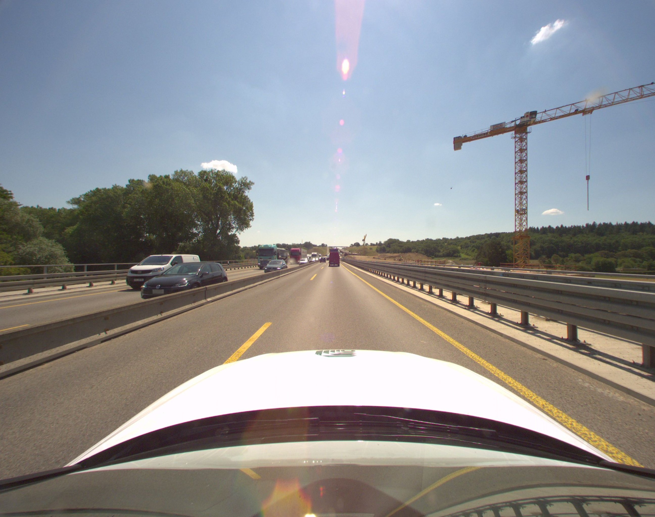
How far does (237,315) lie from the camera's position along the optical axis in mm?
6557

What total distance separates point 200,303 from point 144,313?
7.50ft

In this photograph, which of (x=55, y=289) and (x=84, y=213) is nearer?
(x=55, y=289)

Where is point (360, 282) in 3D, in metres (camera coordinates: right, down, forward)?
(1.84, 1.58, 15.70)

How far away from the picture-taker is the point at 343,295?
10130 millimetres

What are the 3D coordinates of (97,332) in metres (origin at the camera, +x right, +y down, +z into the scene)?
(-4.36, 1.38, 4.55)

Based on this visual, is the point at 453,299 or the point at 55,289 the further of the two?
the point at 55,289

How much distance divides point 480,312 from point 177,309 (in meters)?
8.26

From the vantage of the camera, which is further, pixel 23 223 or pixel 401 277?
pixel 23 223

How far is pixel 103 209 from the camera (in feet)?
232

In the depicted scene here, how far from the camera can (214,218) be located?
5570 cm

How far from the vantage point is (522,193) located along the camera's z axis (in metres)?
57.7

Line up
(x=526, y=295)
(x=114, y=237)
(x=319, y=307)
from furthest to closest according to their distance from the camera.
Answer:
(x=114, y=237) > (x=319, y=307) > (x=526, y=295)

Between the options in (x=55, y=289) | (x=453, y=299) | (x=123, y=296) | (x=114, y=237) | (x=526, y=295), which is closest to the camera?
(x=526, y=295)

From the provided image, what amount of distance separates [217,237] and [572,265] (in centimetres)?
6440

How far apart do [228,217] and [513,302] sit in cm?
5500

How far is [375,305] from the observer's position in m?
7.88

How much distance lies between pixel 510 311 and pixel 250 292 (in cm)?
964

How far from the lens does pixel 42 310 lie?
25.2ft

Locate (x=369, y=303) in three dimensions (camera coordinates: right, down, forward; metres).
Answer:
(1.22, 1.52, 8.08)

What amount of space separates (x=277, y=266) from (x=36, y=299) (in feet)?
52.6

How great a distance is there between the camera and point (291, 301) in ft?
29.0

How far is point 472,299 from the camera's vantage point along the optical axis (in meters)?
7.19
